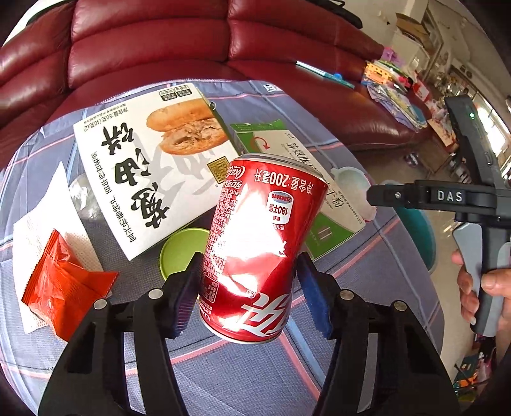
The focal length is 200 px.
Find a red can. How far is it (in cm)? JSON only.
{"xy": [272, 198], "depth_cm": 8.1}
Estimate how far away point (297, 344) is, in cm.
12.5
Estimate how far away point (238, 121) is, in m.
0.266
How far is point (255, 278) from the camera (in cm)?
8.2
